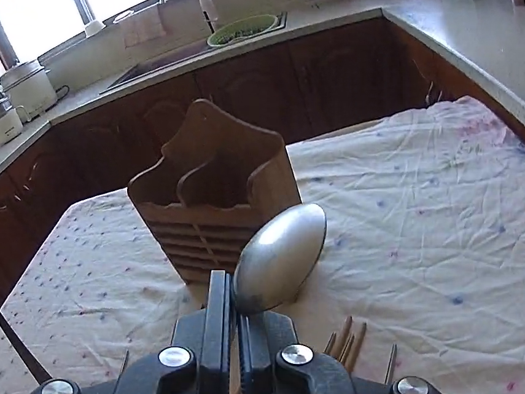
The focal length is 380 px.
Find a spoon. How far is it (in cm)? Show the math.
Pixel: (279, 257)
Edge pixels: (250, 239), (307, 277)
Span in pixels = sqrt((307 - 250)^2 + (277 - 239)^2) = 69 px
Real span: about 2.1 cm
Depth = focal length * real span / span in pixels = 380 * 2.1 / 69 = 11.6 cm
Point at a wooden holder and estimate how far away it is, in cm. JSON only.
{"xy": [221, 179], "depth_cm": 35.3}
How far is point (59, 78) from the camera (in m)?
2.045
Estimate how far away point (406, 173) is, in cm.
43.6
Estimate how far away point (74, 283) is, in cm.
50.7
